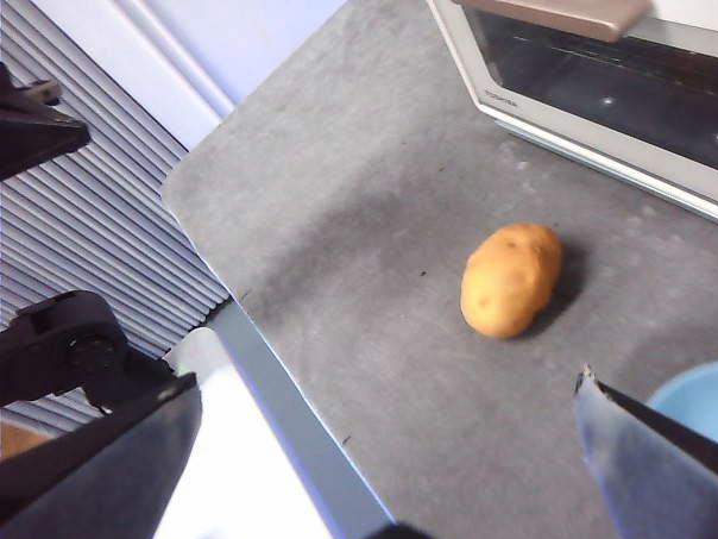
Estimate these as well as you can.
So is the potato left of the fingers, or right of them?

Right.

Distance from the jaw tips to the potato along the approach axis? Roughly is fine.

0.24m.

